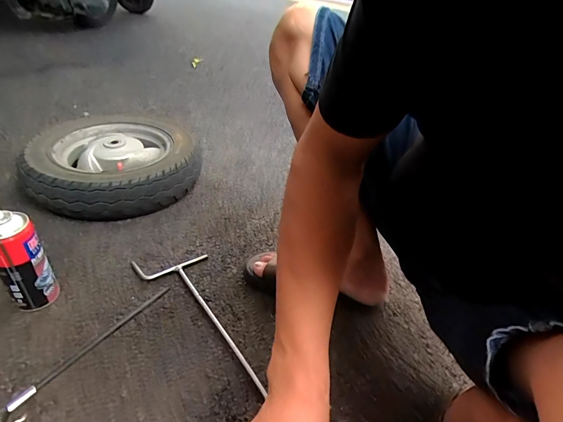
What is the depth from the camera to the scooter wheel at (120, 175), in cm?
87.7
